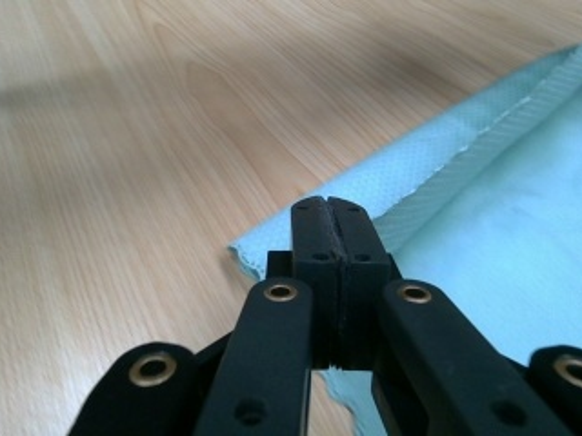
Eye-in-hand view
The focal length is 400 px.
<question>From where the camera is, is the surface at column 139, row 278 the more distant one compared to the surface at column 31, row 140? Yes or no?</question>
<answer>No</answer>
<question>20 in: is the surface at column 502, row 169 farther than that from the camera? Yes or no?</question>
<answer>No</answer>
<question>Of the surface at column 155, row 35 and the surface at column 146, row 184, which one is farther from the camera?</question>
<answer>The surface at column 155, row 35</answer>
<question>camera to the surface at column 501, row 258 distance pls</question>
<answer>6.2 in</answer>
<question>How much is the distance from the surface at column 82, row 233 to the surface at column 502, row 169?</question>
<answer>7.6 in</answer>
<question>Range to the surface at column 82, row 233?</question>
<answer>6.5 in</answer>
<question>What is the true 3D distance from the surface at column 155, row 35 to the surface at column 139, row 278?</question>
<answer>7.5 in</answer>
